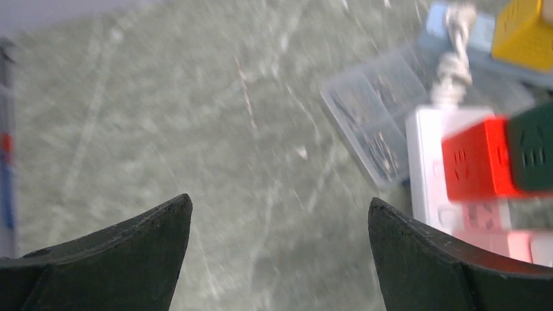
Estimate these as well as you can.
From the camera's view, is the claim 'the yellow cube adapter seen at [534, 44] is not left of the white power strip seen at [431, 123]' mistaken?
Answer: no
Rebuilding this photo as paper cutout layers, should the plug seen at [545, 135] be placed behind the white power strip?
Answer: no
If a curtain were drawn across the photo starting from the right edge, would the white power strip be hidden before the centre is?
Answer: yes
